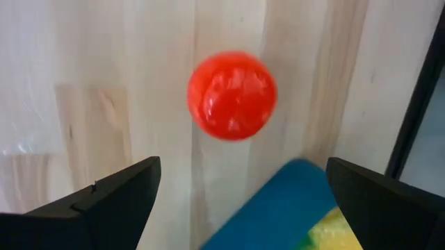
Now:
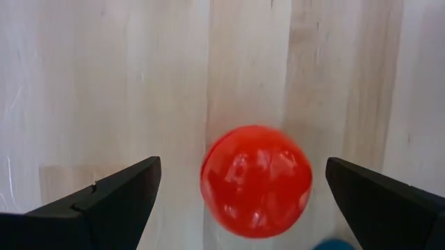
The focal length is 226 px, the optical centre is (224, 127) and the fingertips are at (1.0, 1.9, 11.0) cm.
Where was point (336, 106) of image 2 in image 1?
[309, 44]
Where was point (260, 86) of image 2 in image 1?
[241, 20]
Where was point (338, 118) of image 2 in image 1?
[310, 55]
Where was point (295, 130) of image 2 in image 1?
[272, 64]
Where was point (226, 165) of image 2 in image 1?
[207, 83]
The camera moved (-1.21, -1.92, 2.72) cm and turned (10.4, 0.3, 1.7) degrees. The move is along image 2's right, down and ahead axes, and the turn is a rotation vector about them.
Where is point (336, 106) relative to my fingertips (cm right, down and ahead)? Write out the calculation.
In image 1: (309, 44)
Lens distortion: small
Without the rotation = (309, 44) rotated by (-10.4, -0.3, -1.7) degrees = (302, 86)
Disparity in x = 302 - 336 = -34 px
Pixels from centre = 302 - 224 = 78 px
Depth = (focal length * move right - pixels from centre * move ahead) / disparity = (226 * (-1.21) - 78 * 2.72) / (-34) = (-273.46 - 212.16) / (-34) = -485.62 / (-34) = 14.3 cm
Right of the camera = (x - centre x) * depth / focal length = (336 - 224) * 14.3 / 226 = 7.1 cm
Down from the camera = (y - centre y) * depth / focal length = (106 - 127) * 14.3 / 226 = -1.3 cm
Offset = (right, down, depth) - fingertips = (7.1, -1.3, 14.3) - (1.0, 1.9, 11.0) = (6.1, -3.2, 3.3) cm
Between the fingers? no
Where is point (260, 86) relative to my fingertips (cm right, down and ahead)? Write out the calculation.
In image 1: (241, 20)
Lens distortion: small
Without the rotation = (241, 20) rotated by (-10.4, -0.3, -1.7) degrees = (236, 66)
Disparity in x = 236 - 260 = -24 px
Pixels from centre = 236 - 224 = 12 px
Depth = (focal length * move right - pixels from centre * move ahead) / disparity = (226 * (-1.21) - 12 * 2.72) / (-24) = (-273.46 - 32.64) / (-24) = -306.1 / (-24) = 12.8 cm
Right of the camera = (x - centre x) * depth / focal length = (260 - 224) * 12.8 / 226 = 2.0 cm
Down from the camera = (y - centre y) * depth / focal length = (86 - 127) * 12.8 / 226 = -2.3 cm
Offset = (right, down, depth) - fingertips = (2.0, -2.3, 12.8) - (1.0, 1.9, 11.0) = (1.0, -4.2, 1.8) cm
Between the fingers? no
